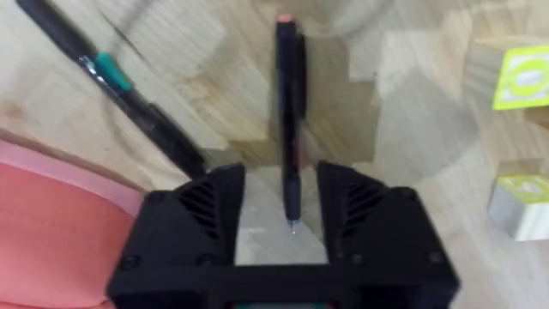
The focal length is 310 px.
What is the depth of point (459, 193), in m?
0.22
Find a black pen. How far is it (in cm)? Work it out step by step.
Position in the image: (96, 63)
Edges: (105, 92), (123, 74)
Size in pixels = √((123 − 105)² + (92 − 74)²) = 25 px
Actual size ≈ 1.4 cm
Depth = focal length × actual size ÷ size in pixels = 310 × 1.4 ÷ 25 = 17.4 cm
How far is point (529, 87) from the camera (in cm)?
15.2
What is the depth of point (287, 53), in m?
0.16
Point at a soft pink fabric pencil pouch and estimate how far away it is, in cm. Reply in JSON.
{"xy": [69, 209], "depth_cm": 17.2}
